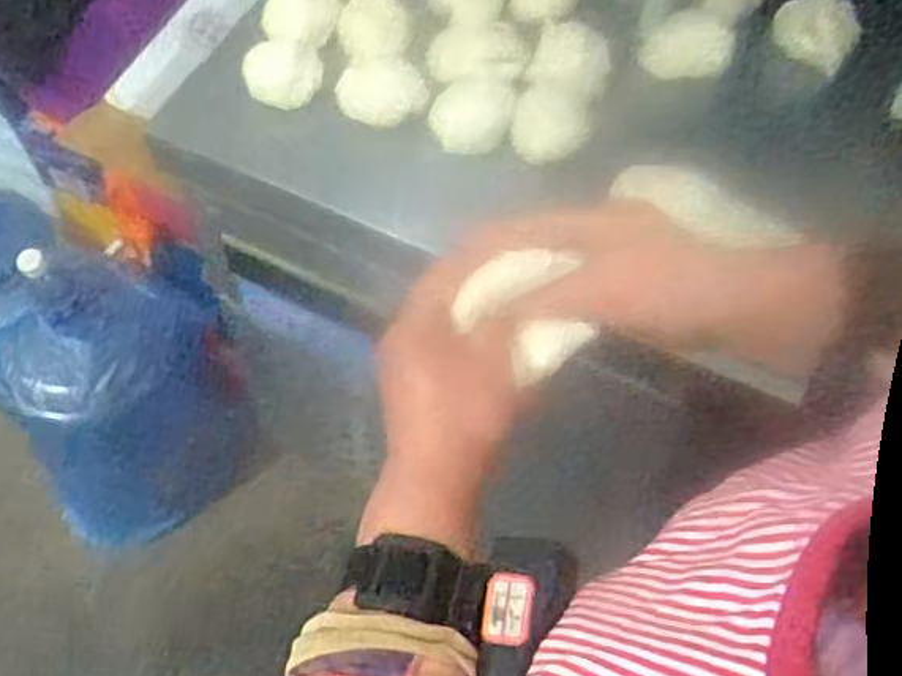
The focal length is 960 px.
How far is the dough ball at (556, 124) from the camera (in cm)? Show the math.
Edges: (510, 124), (593, 124)
Actual size ≈ 7.2 cm
Apparent size = 593 − 510 = 83 px
Depth = focal length × actual size ÷ apparent size = 960 × 7.2 ÷ 83 = 83.3 cm
